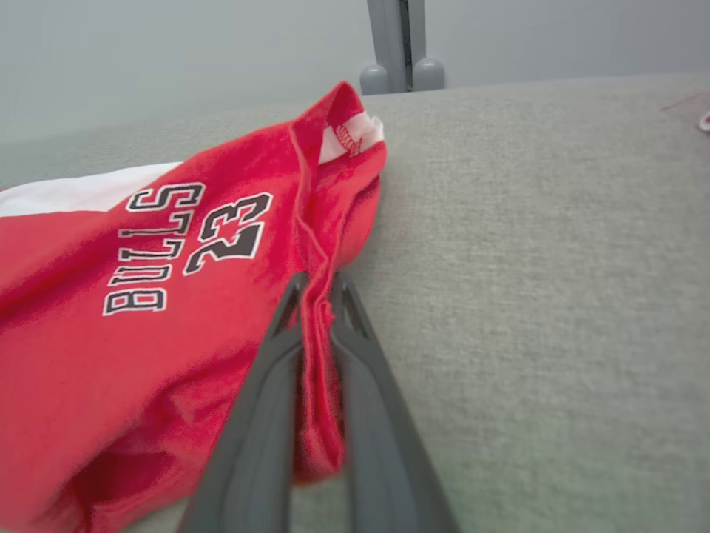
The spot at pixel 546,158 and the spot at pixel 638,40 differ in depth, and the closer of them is the spot at pixel 546,158.
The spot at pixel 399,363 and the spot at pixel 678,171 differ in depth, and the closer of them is the spot at pixel 399,363.
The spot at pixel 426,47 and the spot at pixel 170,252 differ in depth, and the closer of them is the spot at pixel 170,252.
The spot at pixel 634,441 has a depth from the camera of 93 millimetres.
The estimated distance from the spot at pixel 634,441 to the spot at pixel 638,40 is 488 millimetres.
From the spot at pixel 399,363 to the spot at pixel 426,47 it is 464 millimetres.
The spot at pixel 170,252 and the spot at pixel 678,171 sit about 199 millimetres from each other.
